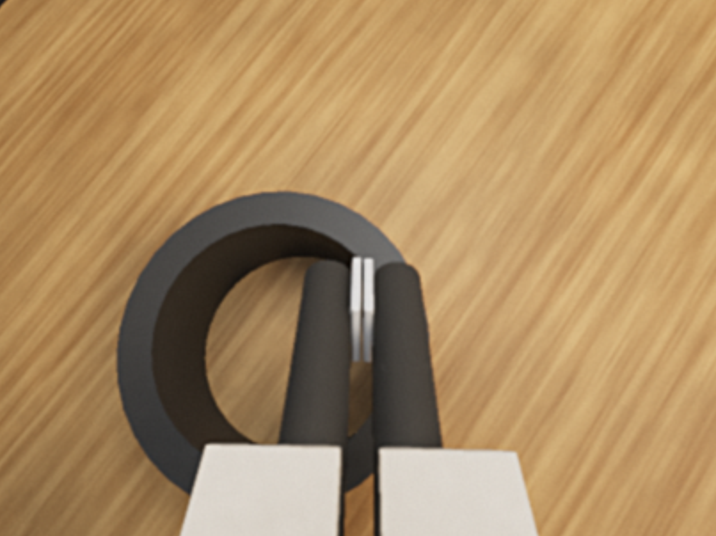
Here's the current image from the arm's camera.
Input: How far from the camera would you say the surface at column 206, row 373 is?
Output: 215 mm.
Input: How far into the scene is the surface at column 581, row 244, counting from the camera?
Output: 213 mm.
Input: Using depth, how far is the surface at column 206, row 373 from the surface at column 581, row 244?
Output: 158 mm.
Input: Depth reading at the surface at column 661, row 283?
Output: 208 mm.
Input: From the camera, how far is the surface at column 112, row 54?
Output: 251 mm.
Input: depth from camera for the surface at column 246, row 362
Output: 215 mm.
